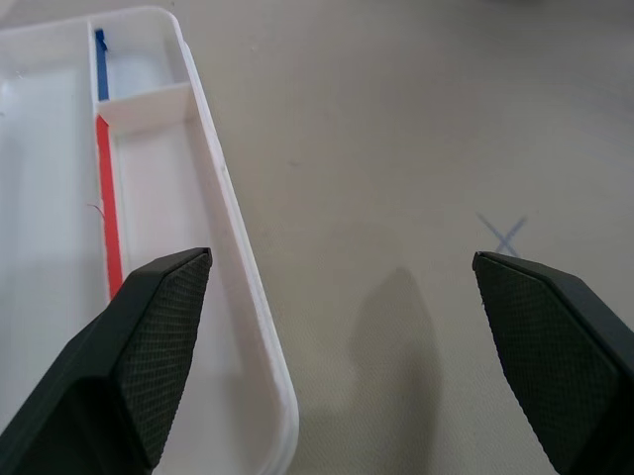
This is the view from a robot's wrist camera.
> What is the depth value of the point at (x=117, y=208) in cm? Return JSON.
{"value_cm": 13.9}
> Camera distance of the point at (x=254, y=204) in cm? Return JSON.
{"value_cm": 14.0}
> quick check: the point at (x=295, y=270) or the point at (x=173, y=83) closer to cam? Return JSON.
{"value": "point at (x=295, y=270)"}
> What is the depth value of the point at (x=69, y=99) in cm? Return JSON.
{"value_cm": 16.9}
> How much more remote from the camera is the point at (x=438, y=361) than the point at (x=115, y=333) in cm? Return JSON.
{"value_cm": 4.8}
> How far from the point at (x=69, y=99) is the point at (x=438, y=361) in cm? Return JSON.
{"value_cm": 18.1}
